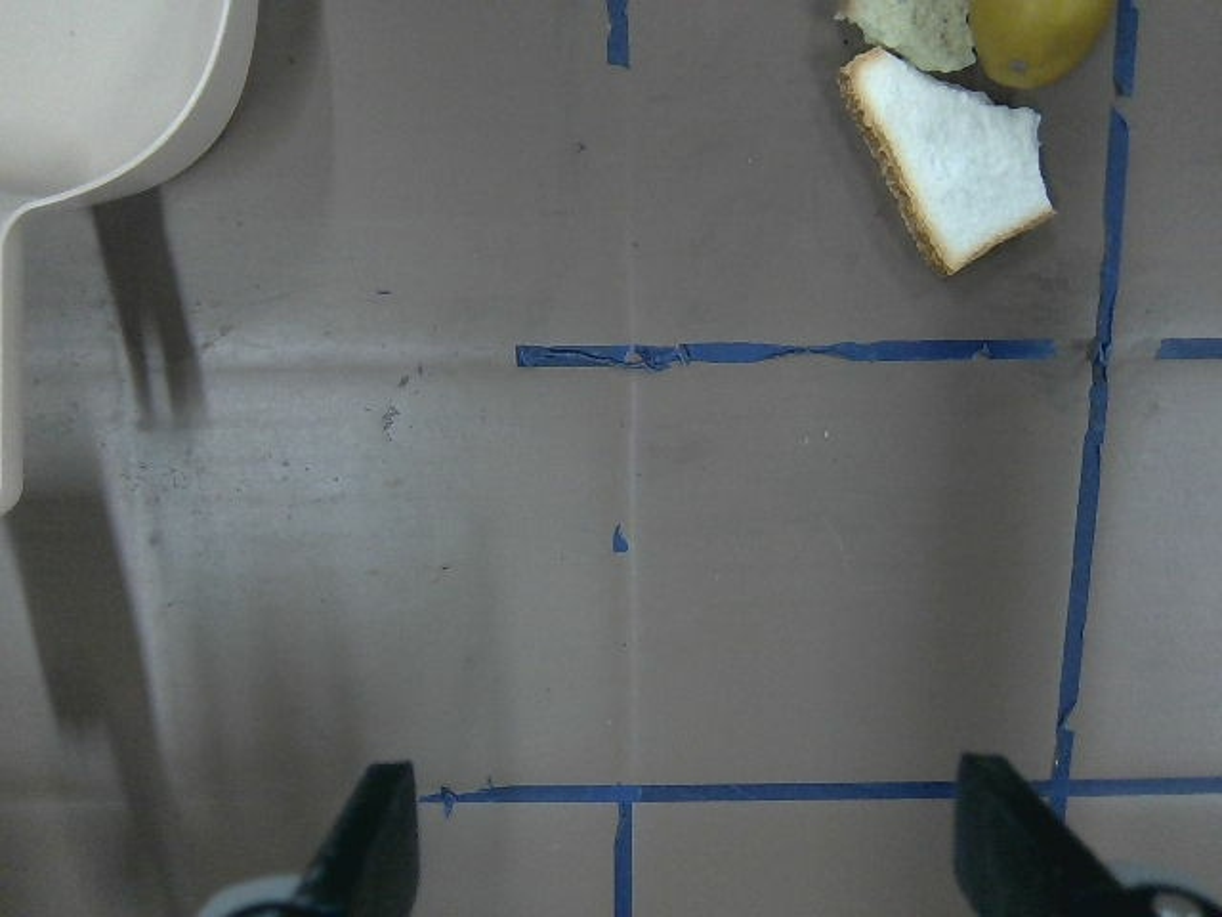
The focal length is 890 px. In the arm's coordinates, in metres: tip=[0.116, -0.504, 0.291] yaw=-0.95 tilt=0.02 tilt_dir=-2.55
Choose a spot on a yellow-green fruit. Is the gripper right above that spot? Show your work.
Yellow-green fruit: at (1028, 39)
Spot straight below the gripper: (640, 496)
Gap right in the image ≈ 0.164 m
Gap up in the image ≈ 0.199 m
Image right, in the arm's axes = (cos(yaw), sin(yaw)) = (cos(-0.95), sin(-0.95)) = (0.582, -0.813)
Image up, in the arm's axes = (-sin(yaw), cos(yaw)) = (0.813, 0.582)
Move = gap right * image right + gap up * image up = 0.164 * (0.582, -0.813) + 0.199 * (0.813, 0.582) = (0.257, -0.018) m
Goal = tip + move = (0.116, -0.504) + (0.257, -0.018) = (0.373, -0.522) m
Length of the move = sqrt(0.257^2 + (-0.018)^2) = 0.258 m
Lined up (within 0.02 m)? 0.258 >= 0.02, so no
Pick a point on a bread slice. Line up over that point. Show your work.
Bread slice: at (957, 153)
Spot straight below the gripper: (640, 496)
Gap right in the image ≈ 0.150 m
Gap up in the image ≈ 0.161 m
Image right, in the arm's axes = (cos(yaw), sin(yaw)) = (cos(-0.95), sin(-0.95)) = (0.582, -0.813)
Image up, in the arm's axes = (-sin(yaw), cos(yaw)) = (0.813, 0.582)
Move = gap right * image right + gap up * image up = 0.150 * (0.582, -0.813) + 0.161 * (0.813, 0.582) = (0.218, -0.028) m
Goal = tip + move = (0.116, -0.504) + (0.218, -0.028) = (0.334, -0.532) m
Length of the move = sqrt(0.218^2 + (-0.028)^2) = 0.220 m
Lined up before the move (within 0.02 m)? 0.220 >= 0.02, so no
